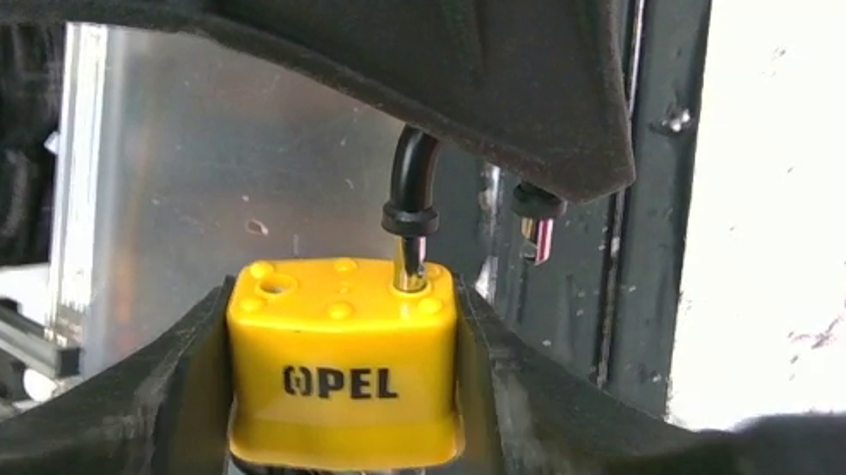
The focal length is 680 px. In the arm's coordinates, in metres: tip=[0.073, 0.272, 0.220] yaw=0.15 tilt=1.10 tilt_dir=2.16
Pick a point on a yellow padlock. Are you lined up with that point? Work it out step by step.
Yellow padlock: pixel (342, 355)
Going straight down, the gripper lands at: (347, 301)
Gap right in the image ≈ 0.016 m
Gap up in the image ≈ -0.008 m
Image right, in the arm's axes = (cos(yaw), sin(yaw)) = (cos(0.15), sin(0.15)) = (0.989, 0.149)
Image up, in the arm's axes = (-sin(yaw), cos(yaw)) = (-0.149, 0.989)
Move = gap right · image right + gap up · image up = 0.016 · (0.989, 0.149) + (-0.008) · (-0.149, 0.989) = (0.017, -0.006) m
Goal = tip + move = (0.073, 0.272) + (0.017, -0.006) = (0.090, 0.266) m
Length of the move = √(0.017² + (-0.006)²) = 0.018 m
Lined up (within 0.02 m)? 0.018 < 0.02, so yes
